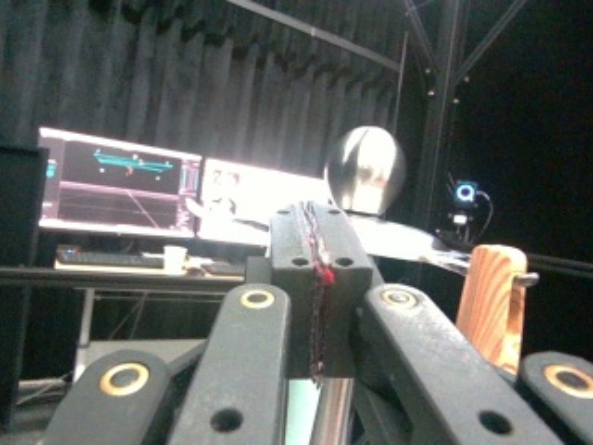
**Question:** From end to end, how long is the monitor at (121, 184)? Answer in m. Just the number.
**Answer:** 0.53

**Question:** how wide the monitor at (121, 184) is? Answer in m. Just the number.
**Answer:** 0.33

